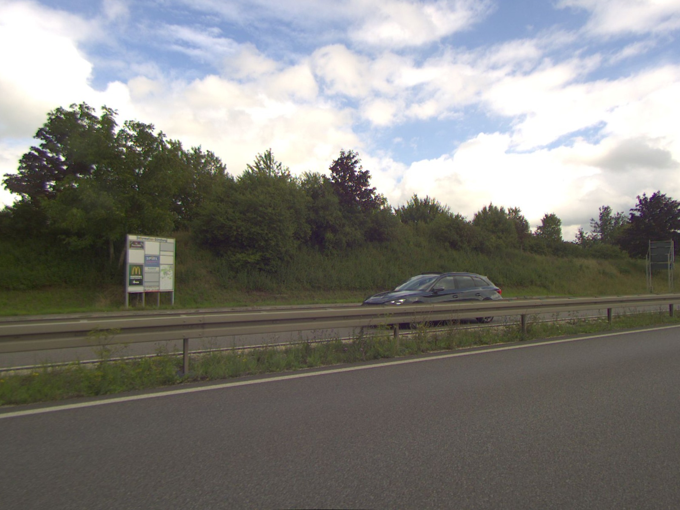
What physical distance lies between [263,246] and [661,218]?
156ft

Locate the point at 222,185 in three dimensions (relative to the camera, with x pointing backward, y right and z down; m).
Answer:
(-27.81, -7.90, -4.45)

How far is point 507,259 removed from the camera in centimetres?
4083

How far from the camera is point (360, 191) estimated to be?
33538mm

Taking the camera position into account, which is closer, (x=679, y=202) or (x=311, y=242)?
(x=311, y=242)

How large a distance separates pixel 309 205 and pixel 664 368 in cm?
2747

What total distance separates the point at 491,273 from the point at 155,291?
91.9 ft

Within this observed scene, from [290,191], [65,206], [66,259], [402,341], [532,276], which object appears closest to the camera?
[402,341]

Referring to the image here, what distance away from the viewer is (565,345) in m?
7.95

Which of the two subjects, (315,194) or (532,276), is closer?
(315,194)

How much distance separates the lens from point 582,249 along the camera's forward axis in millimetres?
54734

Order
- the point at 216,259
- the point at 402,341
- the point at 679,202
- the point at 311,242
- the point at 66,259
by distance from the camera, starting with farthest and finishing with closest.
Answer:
the point at 679,202 > the point at 311,242 > the point at 216,259 > the point at 66,259 > the point at 402,341

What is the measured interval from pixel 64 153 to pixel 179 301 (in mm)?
10764

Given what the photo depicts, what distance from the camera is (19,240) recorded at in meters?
21.2

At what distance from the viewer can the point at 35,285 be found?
19.5m

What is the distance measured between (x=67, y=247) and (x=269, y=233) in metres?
11.0

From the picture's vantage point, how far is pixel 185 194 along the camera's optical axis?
34090 mm

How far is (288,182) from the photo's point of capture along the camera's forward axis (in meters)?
30.6

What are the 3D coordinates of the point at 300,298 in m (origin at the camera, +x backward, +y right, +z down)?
(-23.70, -2.26, 2.36)

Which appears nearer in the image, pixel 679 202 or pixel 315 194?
pixel 315 194

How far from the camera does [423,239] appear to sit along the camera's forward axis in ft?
130

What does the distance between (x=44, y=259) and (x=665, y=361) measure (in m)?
24.2

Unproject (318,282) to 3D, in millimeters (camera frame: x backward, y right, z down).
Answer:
(-27635, -1417, 1783)
